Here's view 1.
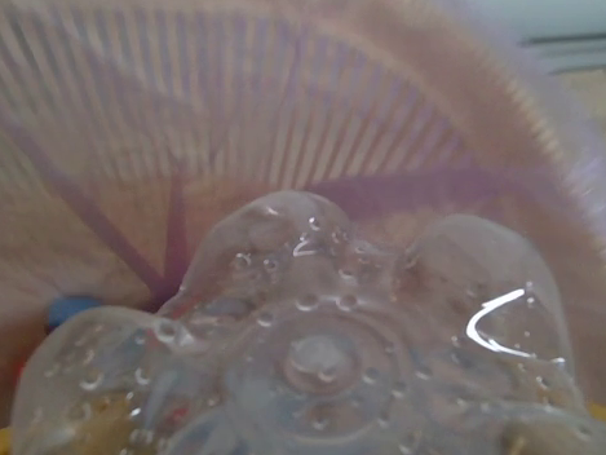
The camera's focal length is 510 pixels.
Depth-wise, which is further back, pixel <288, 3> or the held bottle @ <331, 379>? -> pixel <288, 3>
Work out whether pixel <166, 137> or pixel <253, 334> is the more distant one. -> pixel <166, 137>
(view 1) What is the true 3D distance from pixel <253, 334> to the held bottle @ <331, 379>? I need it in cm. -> 1.3
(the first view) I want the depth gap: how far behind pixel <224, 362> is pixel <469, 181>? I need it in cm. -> 6.3
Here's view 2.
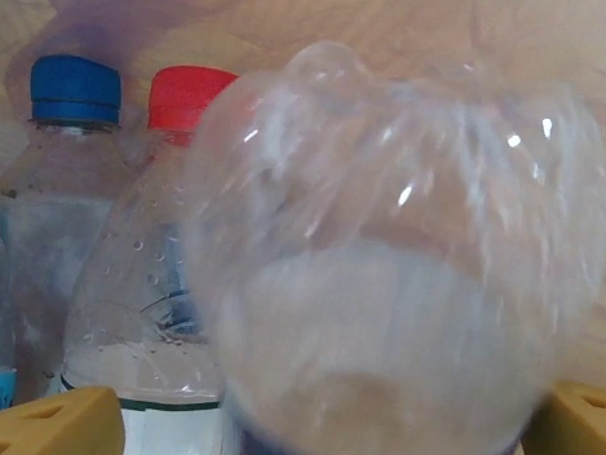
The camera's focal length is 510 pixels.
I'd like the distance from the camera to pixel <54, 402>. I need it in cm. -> 8.5
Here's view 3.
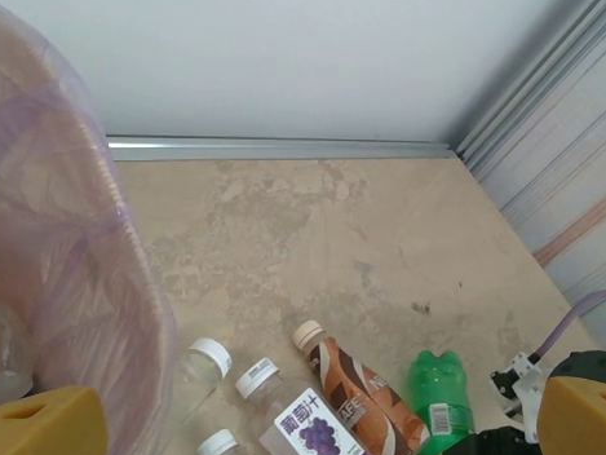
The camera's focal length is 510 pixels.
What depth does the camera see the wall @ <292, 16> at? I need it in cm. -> 65.0
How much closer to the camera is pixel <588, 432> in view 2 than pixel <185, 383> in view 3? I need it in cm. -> 37.6
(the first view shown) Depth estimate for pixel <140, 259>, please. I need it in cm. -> 26.9
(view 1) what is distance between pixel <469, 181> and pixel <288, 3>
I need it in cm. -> 6.7
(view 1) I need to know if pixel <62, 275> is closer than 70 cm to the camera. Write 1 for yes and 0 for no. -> 1
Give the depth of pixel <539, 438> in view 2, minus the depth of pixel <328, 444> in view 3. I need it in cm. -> -35.4
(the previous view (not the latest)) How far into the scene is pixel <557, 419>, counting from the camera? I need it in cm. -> 8.1
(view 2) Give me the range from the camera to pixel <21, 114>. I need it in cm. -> 22.3
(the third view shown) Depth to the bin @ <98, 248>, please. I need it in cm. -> 19.0
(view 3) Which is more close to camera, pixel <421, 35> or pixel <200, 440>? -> pixel <200, 440>
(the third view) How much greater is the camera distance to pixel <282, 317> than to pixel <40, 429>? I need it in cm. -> 48.1
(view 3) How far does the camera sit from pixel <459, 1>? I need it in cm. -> 75.2
